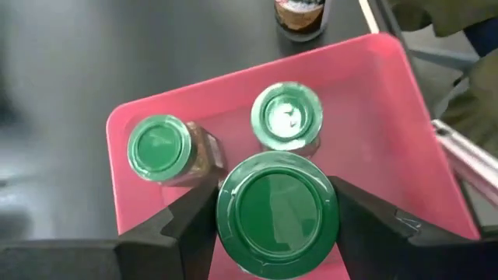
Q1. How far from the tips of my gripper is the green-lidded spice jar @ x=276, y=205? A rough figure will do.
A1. 2 centimeters

